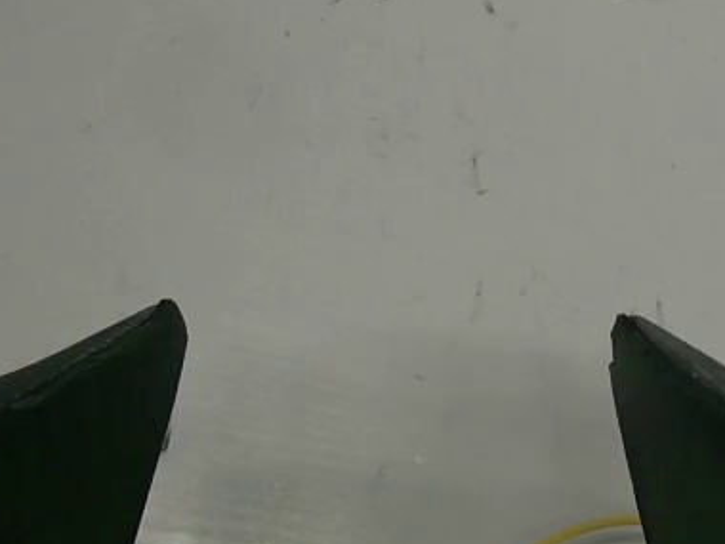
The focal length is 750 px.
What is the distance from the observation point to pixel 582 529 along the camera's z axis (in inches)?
8.51

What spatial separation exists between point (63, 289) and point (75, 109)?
7.6 centimetres

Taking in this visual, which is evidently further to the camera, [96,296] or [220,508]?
[96,296]

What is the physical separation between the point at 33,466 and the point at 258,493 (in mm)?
126

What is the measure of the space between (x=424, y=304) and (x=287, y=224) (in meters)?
0.056

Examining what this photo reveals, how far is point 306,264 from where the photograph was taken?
25.6cm

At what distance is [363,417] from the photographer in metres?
0.231

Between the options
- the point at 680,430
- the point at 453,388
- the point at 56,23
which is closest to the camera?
the point at 680,430

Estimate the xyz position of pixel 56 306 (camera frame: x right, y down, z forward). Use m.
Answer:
(-0.096, 0.011, 0.243)

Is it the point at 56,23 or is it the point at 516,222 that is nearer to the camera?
the point at 516,222

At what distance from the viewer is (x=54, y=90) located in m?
0.287

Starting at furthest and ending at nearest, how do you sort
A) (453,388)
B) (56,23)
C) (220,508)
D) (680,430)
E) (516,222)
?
1. (56,23)
2. (516,222)
3. (453,388)
4. (220,508)
5. (680,430)

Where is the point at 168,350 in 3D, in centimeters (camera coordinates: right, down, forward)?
(-3.7, 1.5, 14.8)

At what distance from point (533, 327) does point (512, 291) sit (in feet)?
0.049

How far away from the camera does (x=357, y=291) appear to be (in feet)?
0.828

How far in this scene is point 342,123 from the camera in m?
0.288

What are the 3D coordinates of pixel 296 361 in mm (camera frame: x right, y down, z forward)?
(-20, 28, 239)

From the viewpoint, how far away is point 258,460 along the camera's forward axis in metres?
0.223

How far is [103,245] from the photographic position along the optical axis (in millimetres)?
255

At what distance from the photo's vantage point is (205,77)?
0.969ft

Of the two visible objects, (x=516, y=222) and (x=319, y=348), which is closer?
(x=319, y=348)

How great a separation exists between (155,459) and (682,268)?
0.201 meters

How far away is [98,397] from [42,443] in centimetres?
1.6
